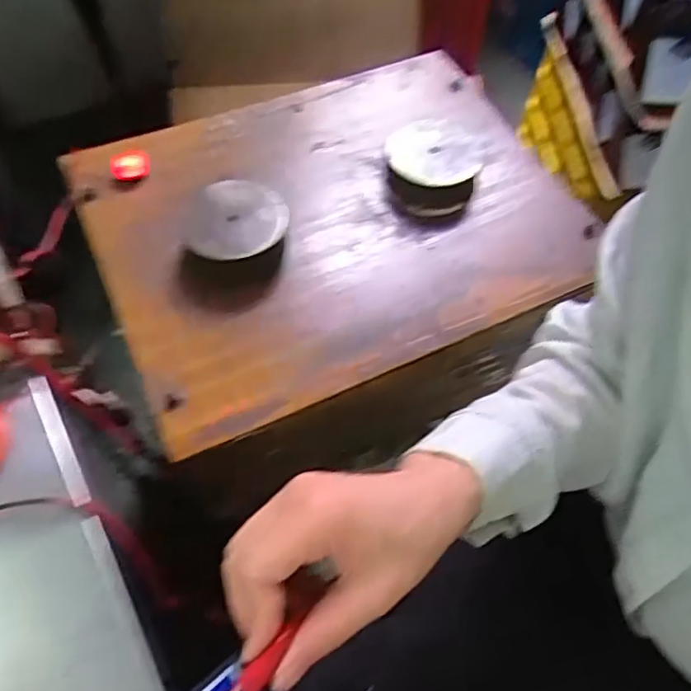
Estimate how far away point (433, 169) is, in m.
0.591
